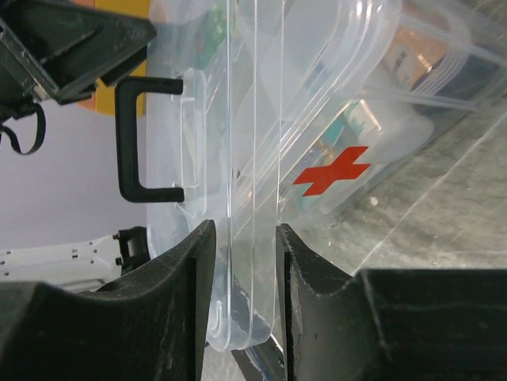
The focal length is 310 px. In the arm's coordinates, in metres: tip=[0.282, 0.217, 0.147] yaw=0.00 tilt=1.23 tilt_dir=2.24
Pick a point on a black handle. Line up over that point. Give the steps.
Black handle: pixel (131, 87)
Going straight down, the gripper lands at: (425, 207)
Gap right in the image ≈ -0.082 m
Gap up in the image ≈ 0.078 m
Image right, in the arm's axes = (cos(yaw), sin(yaw)) = (cos(0.00), sin(0.00)) = (1.000, 0.000)
Image up, in the arm's axes = (-sin(yaw), cos(yaw)) = (0.000, 1.000)
Move = gap right · image right + gap up · image up = -0.082 · (1.000, 0.000) + 0.078 · (0.000, 1.000) = (-0.082, 0.078) m
Target = tip + move = (0.282, 0.217) + (-0.082, 0.078) = (0.200, 0.295) m
Distance to move = √((-0.082)² + 0.078²) = 0.113 m
Lined up before the move (within 0.02 m)? 0.113 ≥ 0.02, so no
